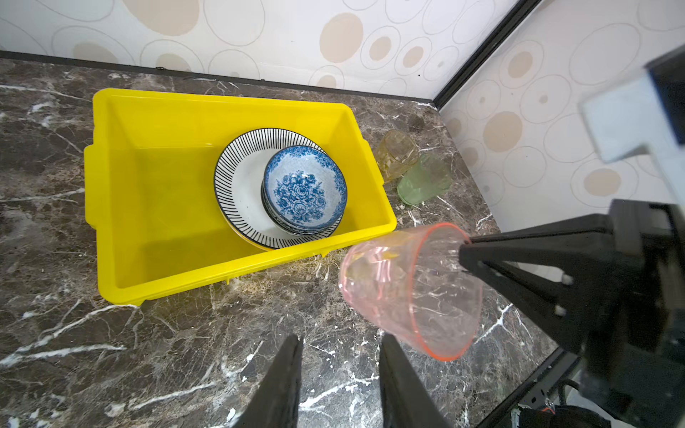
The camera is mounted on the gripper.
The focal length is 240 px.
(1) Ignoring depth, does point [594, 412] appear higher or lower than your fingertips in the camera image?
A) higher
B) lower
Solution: B
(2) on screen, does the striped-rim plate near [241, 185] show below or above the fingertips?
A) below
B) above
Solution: B
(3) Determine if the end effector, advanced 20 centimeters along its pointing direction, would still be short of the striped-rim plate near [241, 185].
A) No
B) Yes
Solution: B
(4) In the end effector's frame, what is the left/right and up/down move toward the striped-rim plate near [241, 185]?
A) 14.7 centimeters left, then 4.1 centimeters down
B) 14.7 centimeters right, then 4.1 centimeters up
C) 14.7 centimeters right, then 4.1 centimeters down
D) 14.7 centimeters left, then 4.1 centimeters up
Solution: A
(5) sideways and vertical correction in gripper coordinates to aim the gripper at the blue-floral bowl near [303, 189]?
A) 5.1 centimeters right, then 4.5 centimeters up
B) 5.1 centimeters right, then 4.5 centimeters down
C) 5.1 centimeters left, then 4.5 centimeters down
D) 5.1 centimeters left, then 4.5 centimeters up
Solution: C
